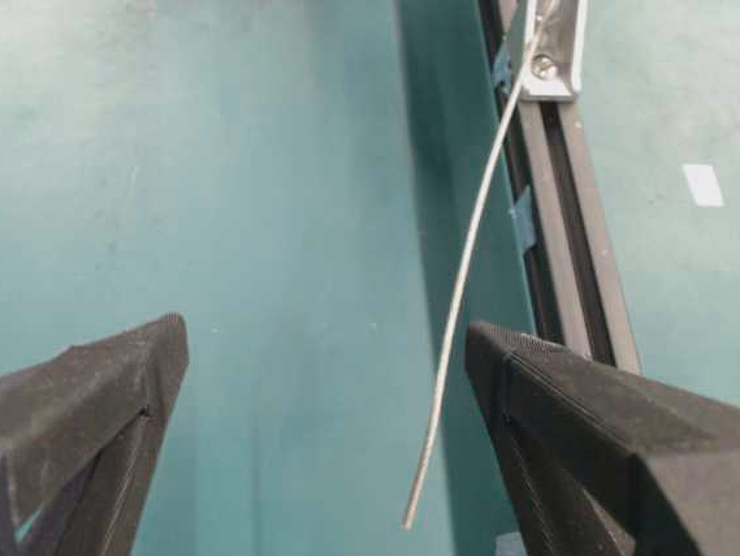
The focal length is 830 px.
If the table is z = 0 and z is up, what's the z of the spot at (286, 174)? Around 0.0 centimetres
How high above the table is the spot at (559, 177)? Around 3.3 centimetres
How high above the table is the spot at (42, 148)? Around 0.0 centimetres
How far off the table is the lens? Around 22.8 centimetres
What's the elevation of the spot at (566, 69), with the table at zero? Around 4.0 centimetres
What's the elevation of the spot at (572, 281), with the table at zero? Around 3.6 centimetres
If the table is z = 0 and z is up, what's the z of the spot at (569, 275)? Around 3.6 centimetres
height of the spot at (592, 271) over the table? Around 3.5 centimetres
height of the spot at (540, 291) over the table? Around 2.6 centimetres
